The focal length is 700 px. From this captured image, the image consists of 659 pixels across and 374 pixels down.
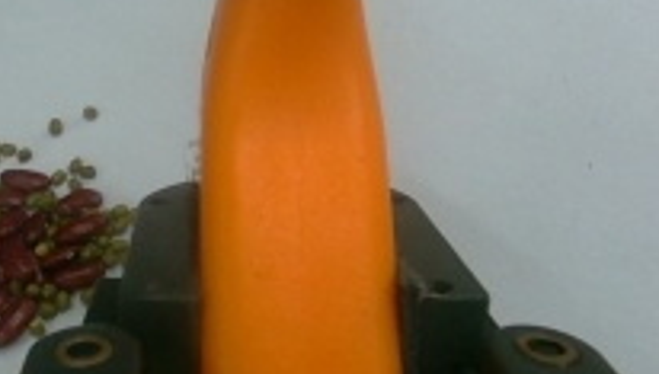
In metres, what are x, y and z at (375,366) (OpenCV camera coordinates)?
(0.005, 0.020, 0.078)

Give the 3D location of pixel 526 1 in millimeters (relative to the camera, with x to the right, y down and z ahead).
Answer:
(71, -68, 273)

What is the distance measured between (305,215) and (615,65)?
0.207 m

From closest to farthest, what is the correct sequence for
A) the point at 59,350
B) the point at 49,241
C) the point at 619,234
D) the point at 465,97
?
1. the point at 59,350
2. the point at 49,241
3. the point at 619,234
4. the point at 465,97

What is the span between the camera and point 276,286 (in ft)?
0.260

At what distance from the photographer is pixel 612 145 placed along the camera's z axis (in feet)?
0.785

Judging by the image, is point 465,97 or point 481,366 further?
point 465,97

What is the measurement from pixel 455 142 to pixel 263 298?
165 mm

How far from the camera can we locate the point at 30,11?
242mm

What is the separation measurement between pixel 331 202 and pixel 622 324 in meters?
0.148

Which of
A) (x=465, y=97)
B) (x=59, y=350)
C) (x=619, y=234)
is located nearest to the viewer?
(x=59, y=350)

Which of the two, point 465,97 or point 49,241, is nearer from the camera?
point 49,241

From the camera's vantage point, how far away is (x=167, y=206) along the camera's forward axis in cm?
10.0

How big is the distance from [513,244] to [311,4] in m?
0.140

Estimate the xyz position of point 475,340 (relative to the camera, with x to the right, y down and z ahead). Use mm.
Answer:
(16, 17, 80)

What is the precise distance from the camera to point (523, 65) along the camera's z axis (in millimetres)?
255

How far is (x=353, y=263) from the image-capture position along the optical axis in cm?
8.2

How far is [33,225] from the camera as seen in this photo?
0.191 m

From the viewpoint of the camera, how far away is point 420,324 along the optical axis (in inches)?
3.08

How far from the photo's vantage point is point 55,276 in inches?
7.28

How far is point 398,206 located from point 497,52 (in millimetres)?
172

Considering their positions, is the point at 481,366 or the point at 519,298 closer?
the point at 481,366
